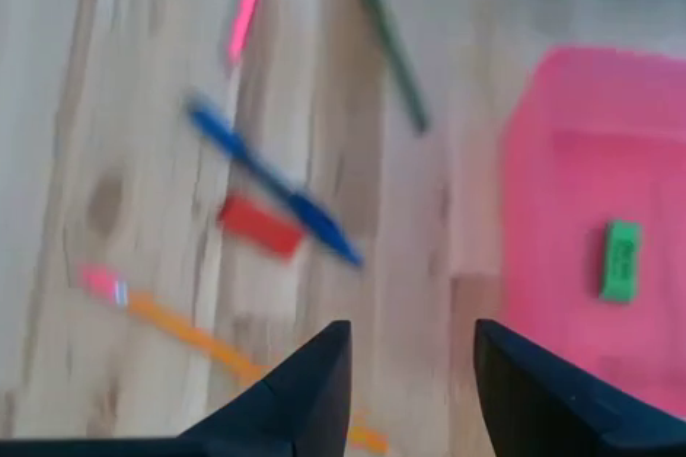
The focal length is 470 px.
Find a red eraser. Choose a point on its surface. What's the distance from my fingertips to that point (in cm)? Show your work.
Where the fingertips would meet: pixel (420, 340), depth ≈ 10.9 cm
Red eraser: pixel (246, 221), depth ≈ 26.6 cm
Forward = object depth - fingertip depth = 26.6 - 10.9 = 15.7 cm
Right of the fingertips ≈ -8.3 cm
Down from the fingertips ≈ -4.0 cm
Total distance = sqrt(forward^2 + right^2 + down^2) = sqrt(15.7^2 + (-8.3)^2 + (-4.0)^2) = 18.2 cm
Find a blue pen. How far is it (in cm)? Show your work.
Position in the image: (209, 121)
Edges: (188, 101), (361, 263)
Size in the image = sqrt((361 - 188)^2 + (263 - 101)^2) = 237 px
Real size ≈ 14.1 cm
Distance = focal length * real size / size in the image = 470 * 14.1 / 237 = 28.0 cm
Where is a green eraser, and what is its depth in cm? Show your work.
Position in the image: (622, 240)
Edges: (618, 302), (625, 222)
Size in the image = sqrt((625 - 618)^2 + (302 - 222)^2) = 80 px
Real size ≈ 5.0 cm
Distance = focal length * real size / size in the image = 470 * 5.0 / 80 = 29.4 cm
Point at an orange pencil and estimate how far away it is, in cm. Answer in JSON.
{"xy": [108, 287], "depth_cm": 25.2}
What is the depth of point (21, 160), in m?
0.259
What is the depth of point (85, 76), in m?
0.274
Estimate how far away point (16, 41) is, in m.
0.272
